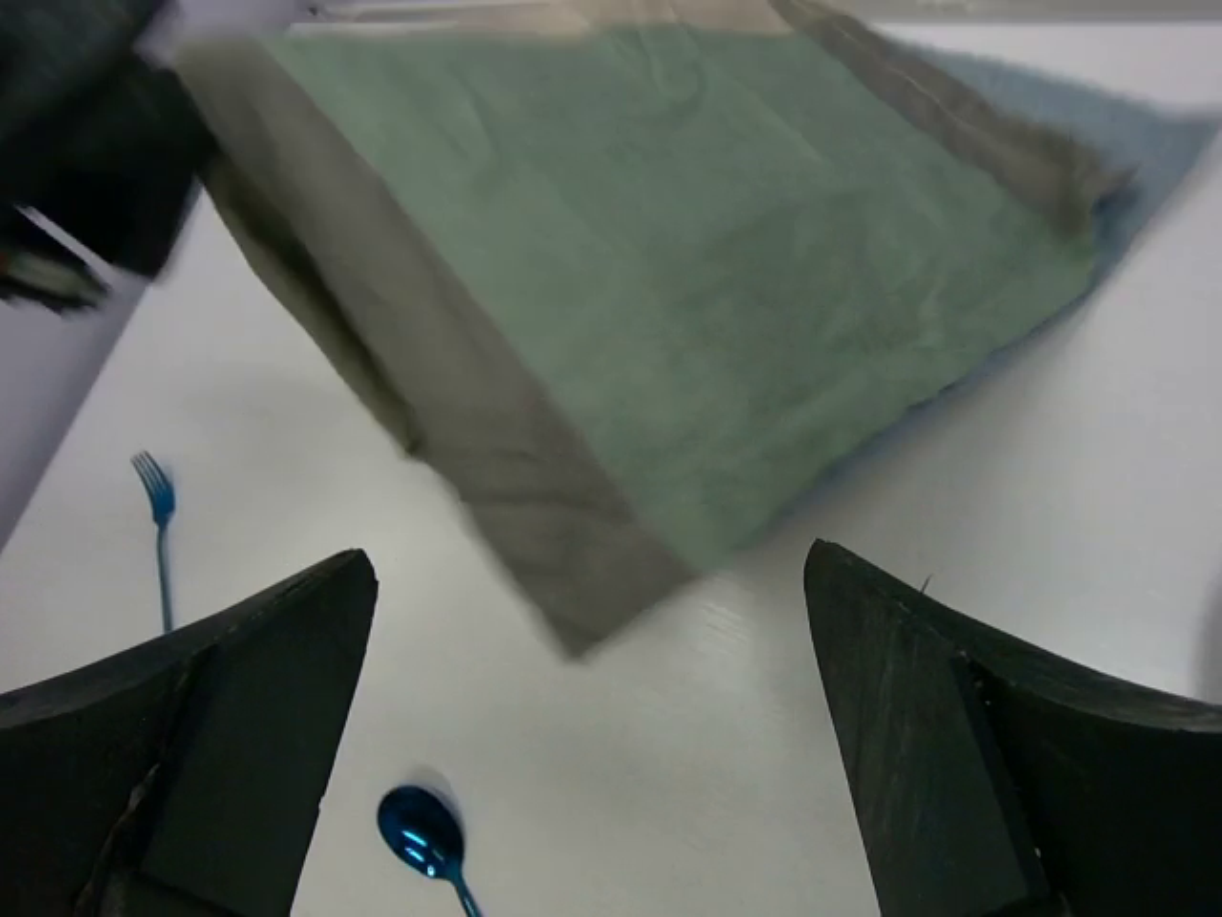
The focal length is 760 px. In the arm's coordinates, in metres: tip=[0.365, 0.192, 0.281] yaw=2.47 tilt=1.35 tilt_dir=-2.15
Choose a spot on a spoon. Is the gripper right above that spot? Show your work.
Spoon: at (422, 831)
Going straight down, the gripper lands at: (810, 712)
Gap right in the picture ≈ -0.202 m
Gap up in the picture ≈ -0.048 m
Picture right, in the arm's axes = (cos(yaw), sin(yaw)) = (cos(2.47), sin(2.47)) = (-0.783, 0.622)
Picture up, in the arm's axes = (-sin(yaw), cos(yaw)) = (-0.622, -0.783)
Move = gap right · picture right + gap up · picture up = -0.202 · (-0.783, 0.622) + (-0.048) · (-0.622, -0.783) = (0.188, -0.088) m
Target = tip + move = (0.365, 0.192) + (0.188, -0.088) = (0.553, 0.104) m
Distance to move = √(0.188² + (-0.088)²) = 0.208 m
Lined up (within 0.02 m)? 0.208 ≥ 0.02, so no
